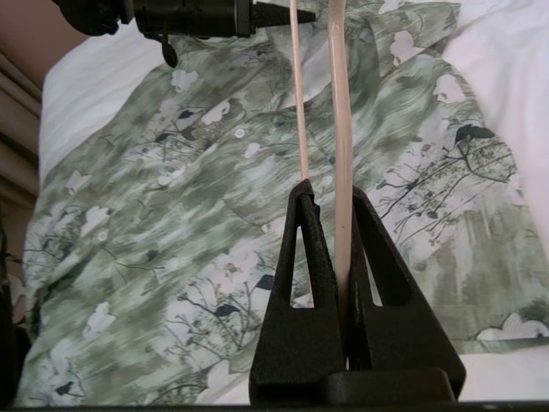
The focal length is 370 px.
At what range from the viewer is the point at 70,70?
0.813m

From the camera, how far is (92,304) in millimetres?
398

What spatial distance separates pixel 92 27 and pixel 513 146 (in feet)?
1.419

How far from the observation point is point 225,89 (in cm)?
52.0

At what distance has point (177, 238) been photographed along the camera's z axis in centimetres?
39.6

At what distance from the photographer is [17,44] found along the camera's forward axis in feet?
4.424

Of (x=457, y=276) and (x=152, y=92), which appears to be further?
(x=152, y=92)

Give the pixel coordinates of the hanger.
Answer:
(340, 114)

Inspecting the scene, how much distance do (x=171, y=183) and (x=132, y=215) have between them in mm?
59

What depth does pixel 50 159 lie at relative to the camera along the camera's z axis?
64.3cm

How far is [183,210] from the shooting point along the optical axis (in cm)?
41.6

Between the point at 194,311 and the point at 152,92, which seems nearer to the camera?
the point at 194,311

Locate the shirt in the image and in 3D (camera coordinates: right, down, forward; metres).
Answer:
[191, 200], at (-0.094, -0.006, 0.421)

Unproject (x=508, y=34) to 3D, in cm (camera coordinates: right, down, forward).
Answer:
(23.5, -17.3, 34.7)

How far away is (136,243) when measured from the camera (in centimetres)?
41.4

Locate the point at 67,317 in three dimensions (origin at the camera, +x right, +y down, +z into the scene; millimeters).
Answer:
(-222, 120, 403)

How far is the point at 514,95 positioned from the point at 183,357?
1.217 feet

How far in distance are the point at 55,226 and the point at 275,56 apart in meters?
0.379

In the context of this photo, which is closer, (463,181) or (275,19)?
(463,181)
